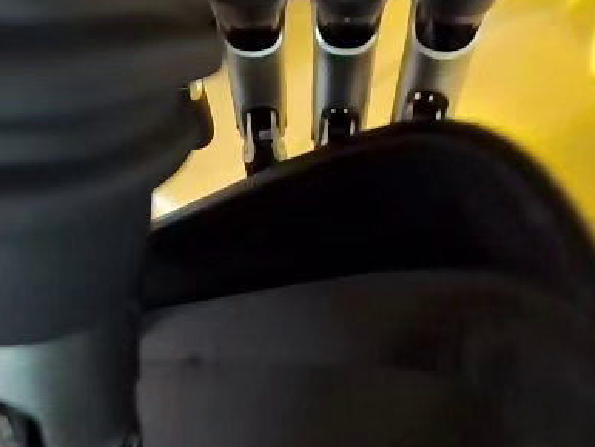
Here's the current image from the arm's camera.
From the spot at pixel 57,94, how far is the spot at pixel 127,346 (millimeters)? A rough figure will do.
44 millimeters
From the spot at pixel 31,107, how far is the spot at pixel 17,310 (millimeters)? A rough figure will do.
29 millimeters
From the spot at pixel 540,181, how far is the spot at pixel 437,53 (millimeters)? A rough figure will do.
41 millimeters
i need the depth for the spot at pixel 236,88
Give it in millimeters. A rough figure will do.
143 millimeters
